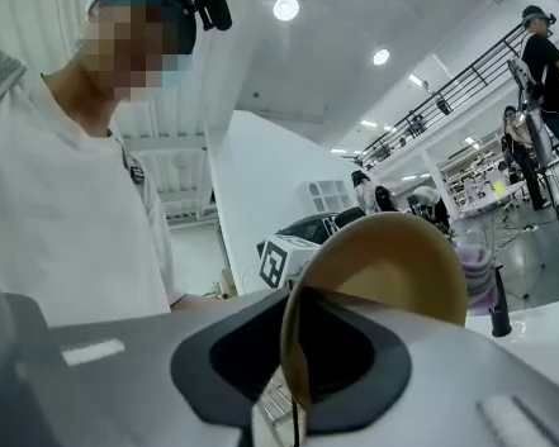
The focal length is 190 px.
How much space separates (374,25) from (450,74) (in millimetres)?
2589

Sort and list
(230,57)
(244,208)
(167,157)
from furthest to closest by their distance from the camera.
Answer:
1. (167,157)
2. (244,208)
3. (230,57)

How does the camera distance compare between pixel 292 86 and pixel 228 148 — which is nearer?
pixel 228 148

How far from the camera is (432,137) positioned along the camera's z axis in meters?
3.875

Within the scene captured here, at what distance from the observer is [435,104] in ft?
12.244

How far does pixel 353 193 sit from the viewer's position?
141.72 inches

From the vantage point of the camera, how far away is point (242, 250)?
5.829ft

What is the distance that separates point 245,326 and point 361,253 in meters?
0.088

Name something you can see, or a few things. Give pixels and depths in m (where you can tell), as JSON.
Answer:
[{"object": "cloth", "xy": [474, 280]}, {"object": "bowl", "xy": [393, 270], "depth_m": 0.130}]

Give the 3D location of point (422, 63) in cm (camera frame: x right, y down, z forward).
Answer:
(432.0, -475.8, 363.5)

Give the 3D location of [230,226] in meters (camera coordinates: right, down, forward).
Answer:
(-0.464, 0.028, 1.797)

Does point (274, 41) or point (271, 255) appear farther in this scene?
point (274, 41)

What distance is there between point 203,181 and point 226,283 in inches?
67.32

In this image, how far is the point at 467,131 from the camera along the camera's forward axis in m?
3.384

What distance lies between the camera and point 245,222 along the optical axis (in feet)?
6.075

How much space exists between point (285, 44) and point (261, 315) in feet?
18.089

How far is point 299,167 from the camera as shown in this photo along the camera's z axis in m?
3.447

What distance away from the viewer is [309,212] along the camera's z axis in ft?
10.371
